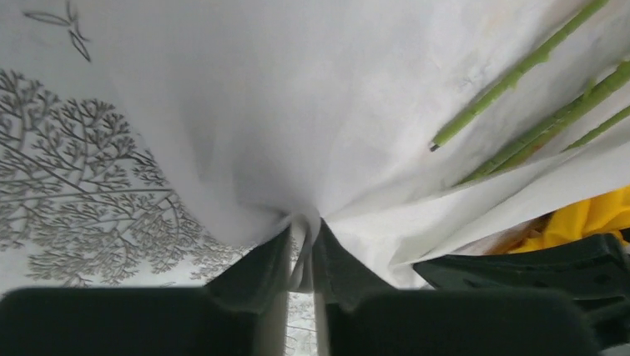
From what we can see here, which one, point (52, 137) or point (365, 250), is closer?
point (52, 137)

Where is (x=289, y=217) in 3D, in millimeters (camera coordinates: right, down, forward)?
(-11, 16, 146)

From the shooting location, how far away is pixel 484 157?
21.9 cm

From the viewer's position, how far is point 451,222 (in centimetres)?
24.5

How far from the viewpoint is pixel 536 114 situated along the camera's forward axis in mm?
220

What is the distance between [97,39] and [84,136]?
2.4cm

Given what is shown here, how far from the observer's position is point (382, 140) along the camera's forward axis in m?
0.148

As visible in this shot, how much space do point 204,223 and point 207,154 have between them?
3.0 centimetres

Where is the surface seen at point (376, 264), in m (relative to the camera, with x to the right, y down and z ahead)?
(0.041, 0.057, 0.238)

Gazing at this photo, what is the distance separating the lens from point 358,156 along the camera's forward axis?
146mm

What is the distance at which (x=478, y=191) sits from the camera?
235mm

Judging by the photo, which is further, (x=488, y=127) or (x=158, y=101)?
(x=488, y=127)

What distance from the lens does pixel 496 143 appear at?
0.216 m

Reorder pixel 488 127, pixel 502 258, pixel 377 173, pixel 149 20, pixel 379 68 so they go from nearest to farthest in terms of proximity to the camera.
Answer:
pixel 149 20 → pixel 379 68 → pixel 377 173 → pixel 488 127 → pixel 502 258

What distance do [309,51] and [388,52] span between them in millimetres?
31

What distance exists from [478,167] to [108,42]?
0.693 feet

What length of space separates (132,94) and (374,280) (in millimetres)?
72

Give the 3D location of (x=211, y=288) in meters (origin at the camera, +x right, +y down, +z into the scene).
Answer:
(-0.022, 0.024, 0.076)

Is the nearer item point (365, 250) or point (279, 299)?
point (279, 299)

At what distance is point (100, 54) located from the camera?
7.5cm

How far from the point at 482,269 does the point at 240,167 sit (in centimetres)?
20.8

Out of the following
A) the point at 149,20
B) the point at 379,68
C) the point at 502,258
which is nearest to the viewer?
the point at 149,20

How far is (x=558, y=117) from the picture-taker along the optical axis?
236mm
